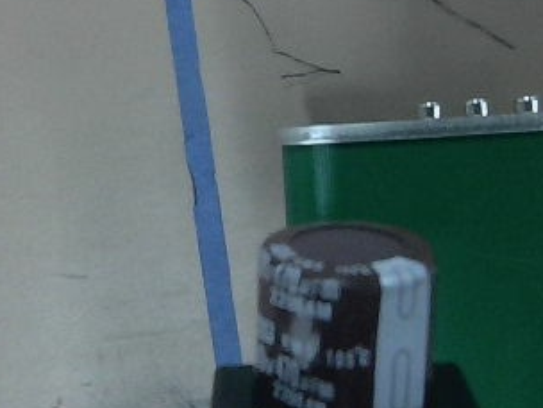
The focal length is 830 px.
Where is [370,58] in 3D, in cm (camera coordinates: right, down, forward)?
(3.7, -5.4, 30.5)

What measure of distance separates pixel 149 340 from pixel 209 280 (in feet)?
0.106

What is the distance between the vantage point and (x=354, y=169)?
239 mm

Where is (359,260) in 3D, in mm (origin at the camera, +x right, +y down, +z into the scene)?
(15, 9, 139)

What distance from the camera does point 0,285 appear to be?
0.318m

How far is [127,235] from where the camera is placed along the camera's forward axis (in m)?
0.315

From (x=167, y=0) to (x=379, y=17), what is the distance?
81 mm

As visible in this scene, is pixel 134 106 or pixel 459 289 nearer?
pixel 459 289

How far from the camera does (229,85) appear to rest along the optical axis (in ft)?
1.012

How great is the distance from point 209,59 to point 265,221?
0.064 metres

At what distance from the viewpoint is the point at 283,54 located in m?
0.307

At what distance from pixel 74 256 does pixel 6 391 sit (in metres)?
0.057

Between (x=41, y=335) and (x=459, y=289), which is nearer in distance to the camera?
(x=459, y=289)

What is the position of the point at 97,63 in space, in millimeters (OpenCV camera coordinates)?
(-66, -53, 310)

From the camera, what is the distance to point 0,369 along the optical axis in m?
0.320

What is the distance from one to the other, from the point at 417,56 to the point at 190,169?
3.74 inches

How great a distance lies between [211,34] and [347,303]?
0.194m

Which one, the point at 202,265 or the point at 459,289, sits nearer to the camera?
the point at 459,289

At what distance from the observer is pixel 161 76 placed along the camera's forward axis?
1.016 ft

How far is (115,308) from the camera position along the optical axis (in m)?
0.317

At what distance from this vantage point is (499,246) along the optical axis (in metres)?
0.241
